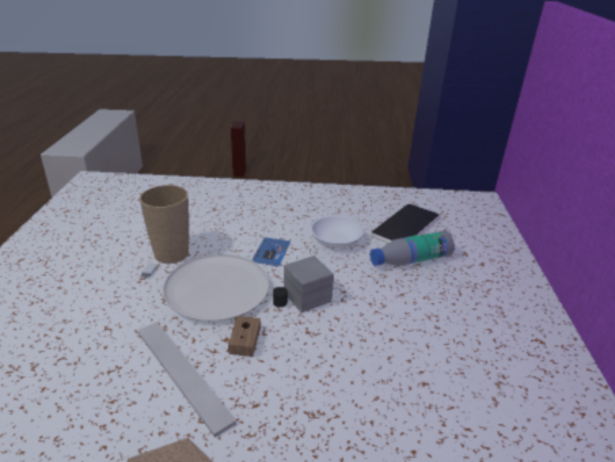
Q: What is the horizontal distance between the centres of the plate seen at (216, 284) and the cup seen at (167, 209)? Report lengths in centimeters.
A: 14.2
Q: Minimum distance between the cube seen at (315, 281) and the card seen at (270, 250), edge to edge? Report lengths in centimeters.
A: 6.8
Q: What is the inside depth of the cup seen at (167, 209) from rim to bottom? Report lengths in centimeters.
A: 11.8
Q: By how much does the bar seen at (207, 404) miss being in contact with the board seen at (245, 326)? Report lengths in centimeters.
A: 5.5
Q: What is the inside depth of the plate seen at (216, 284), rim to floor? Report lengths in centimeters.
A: 1.0
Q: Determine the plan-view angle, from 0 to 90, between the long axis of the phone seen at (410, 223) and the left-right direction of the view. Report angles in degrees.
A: 52
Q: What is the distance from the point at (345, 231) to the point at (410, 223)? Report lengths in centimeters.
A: 13.6
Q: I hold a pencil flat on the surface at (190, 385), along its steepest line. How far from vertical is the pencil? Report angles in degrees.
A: 89
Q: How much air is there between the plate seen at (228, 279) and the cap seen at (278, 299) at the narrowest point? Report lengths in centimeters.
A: 1.1
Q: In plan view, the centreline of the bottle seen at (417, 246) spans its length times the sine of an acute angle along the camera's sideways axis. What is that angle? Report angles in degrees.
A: 67
